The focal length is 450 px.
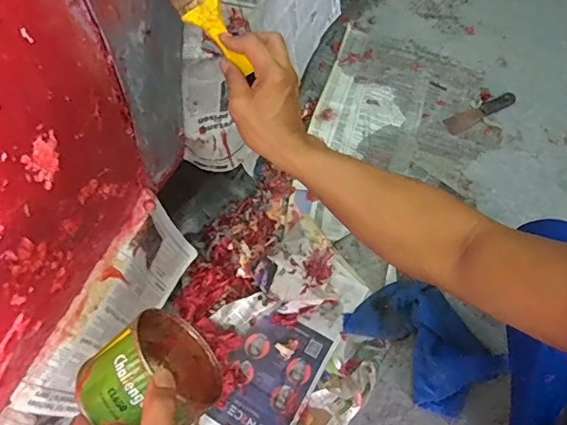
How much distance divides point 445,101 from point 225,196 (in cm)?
59.0

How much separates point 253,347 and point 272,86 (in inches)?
22.14

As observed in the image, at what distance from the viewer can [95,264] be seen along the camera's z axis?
0.631 metres

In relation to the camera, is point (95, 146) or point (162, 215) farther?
point (162, 215)

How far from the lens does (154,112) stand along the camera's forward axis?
601mm

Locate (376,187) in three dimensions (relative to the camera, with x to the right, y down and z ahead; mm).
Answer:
(95, -26, 450)

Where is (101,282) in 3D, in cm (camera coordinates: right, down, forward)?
(-23.4, 9.0, 64.3)

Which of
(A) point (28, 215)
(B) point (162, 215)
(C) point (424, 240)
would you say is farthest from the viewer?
(B) point (162, 215)

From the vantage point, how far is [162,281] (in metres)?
0.821

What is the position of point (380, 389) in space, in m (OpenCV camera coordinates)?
(0.177, 0.317, 0.819)

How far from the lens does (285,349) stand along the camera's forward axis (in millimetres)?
861

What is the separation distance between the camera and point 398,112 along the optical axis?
1.082m

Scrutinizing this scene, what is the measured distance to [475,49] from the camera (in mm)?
1146

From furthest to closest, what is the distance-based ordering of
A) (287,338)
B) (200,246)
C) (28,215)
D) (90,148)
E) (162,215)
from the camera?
(200,246), (287,338), (162,215), (90,148), (28,215)

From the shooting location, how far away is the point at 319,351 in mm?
846

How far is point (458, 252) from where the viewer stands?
41.5cm

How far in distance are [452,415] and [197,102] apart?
0.675 meters

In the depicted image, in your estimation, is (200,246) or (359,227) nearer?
(359,227)

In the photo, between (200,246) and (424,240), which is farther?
(200,246)

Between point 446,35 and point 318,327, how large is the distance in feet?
2.853

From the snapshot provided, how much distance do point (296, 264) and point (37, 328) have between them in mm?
411

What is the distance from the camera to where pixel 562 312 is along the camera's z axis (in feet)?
0.954

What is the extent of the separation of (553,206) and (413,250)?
2.270 ft
